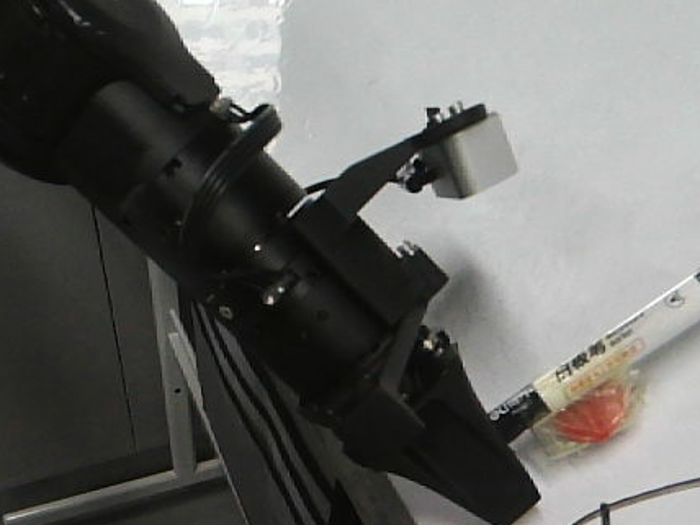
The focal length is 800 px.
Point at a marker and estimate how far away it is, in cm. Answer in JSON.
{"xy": [623, 350], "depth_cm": 30.3}
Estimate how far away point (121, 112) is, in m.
0.265
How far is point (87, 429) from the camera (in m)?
1.537
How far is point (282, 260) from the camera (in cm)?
27.7
